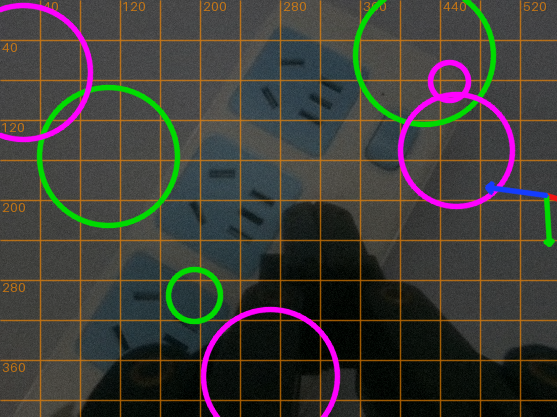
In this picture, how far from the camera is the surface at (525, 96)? Somewhere near 14.7 centimeters.
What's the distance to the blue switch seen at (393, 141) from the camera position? 11.3 centimeters from the camera.
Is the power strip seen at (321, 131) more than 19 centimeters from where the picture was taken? Nope.
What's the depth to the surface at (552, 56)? Maybe 14.9 centimeters.
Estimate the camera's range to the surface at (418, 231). It's about 14.0 centimeters away.
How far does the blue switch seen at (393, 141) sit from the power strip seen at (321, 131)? Straight line: 2.2 centimeters.
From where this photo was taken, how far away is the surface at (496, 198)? I'd say 14.1 centimeters.
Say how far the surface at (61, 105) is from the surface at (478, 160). Close to 16.4 centimeters.
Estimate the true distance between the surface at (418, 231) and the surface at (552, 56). 9.0 centimeters
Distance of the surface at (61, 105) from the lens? The surface at (61, 105) sits about 15.1 centimeters away.
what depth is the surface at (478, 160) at Somewhere near 14.4 centimeters.
